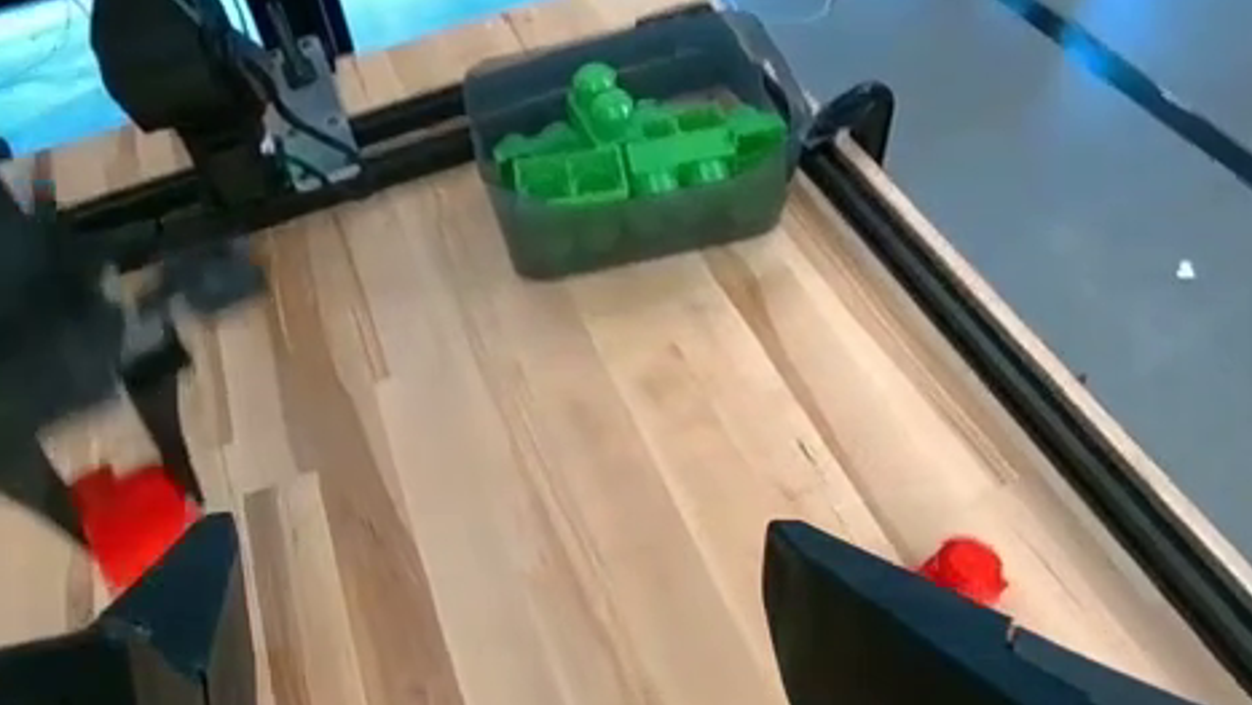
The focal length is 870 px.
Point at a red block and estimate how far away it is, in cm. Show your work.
Position in the image: (963, 566)
Endpoints: (938, 552), (1005, 586)
Size in pixels = sqrt((1005 - 938)**2 + (586 - 552)**2) = 75 px
Actual size ~ 3.3 cm
Distance from the camera = focal length * actual size / size in pixels = 870 * 3.3 / 75 = 38.3 cm
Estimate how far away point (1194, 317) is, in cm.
148.2
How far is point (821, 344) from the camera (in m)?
0.505
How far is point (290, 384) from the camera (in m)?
0.540
